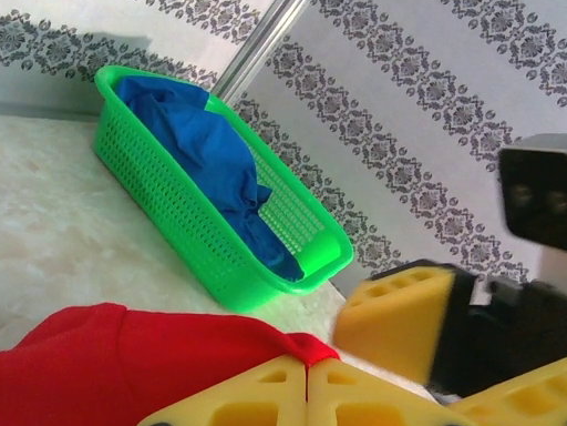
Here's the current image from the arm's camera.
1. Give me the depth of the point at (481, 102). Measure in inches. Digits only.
26.3
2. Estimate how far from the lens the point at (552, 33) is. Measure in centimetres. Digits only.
61.3
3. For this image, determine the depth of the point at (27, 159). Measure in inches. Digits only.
19.0
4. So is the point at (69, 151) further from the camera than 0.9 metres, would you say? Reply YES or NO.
NO
